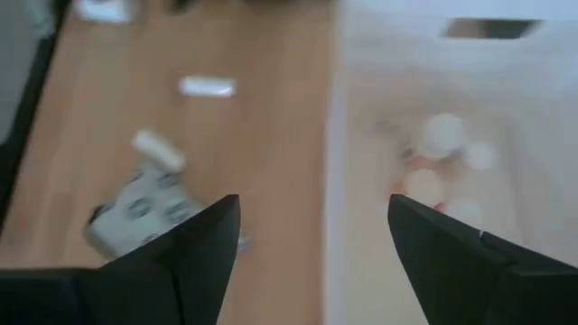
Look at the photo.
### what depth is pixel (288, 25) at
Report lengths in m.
0.482m

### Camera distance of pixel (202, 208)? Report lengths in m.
0.385m

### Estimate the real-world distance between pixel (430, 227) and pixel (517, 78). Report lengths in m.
0.361m

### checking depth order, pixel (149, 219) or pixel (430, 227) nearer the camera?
pixel (430, 227)

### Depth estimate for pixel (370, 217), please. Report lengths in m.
0.406m

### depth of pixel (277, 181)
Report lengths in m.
0.417m

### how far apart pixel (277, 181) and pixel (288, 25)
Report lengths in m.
0.260m

